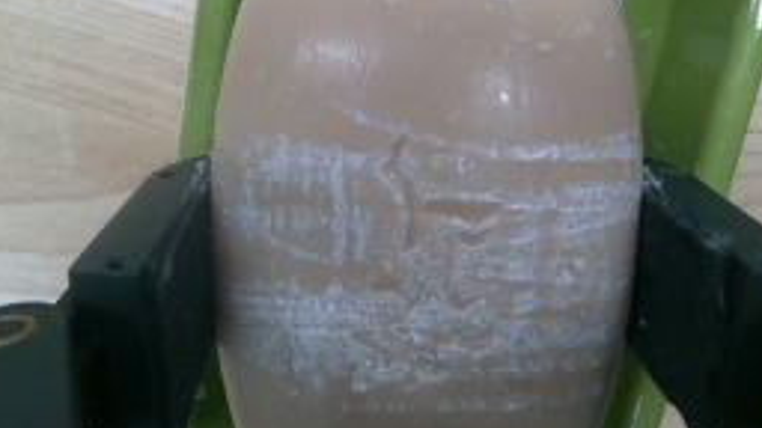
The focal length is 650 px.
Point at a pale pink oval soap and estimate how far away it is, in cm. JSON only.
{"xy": [427, 167], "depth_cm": 7.0}
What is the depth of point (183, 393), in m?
0.074
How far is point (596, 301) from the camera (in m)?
0.079
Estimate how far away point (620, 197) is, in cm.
7.9
